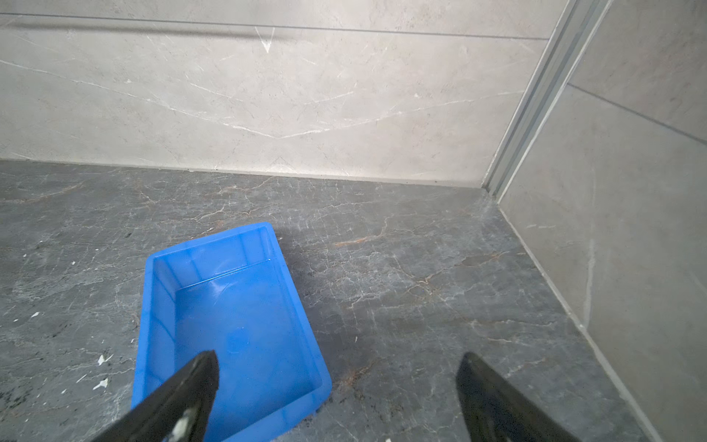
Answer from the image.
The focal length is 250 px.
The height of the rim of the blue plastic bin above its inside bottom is 5.7 cm.
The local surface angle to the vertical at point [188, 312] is 89°.
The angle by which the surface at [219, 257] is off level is 88°.
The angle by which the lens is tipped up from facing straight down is 48°.
